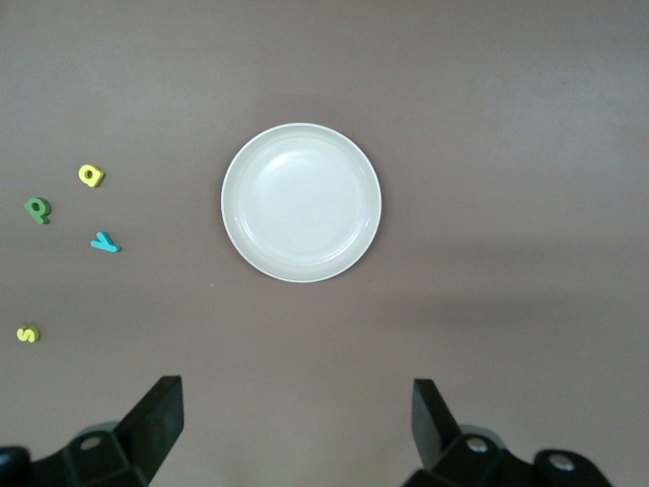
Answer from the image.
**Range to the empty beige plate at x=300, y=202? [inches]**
Approximately 19.8 inches.

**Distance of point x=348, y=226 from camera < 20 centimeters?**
No.

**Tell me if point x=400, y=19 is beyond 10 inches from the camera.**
Yes.

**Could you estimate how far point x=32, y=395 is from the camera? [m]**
Approximately 0.578 meters.

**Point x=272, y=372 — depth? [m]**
Approximately 0.563 meters.

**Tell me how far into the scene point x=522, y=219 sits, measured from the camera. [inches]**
Approximately 20.1 inches.

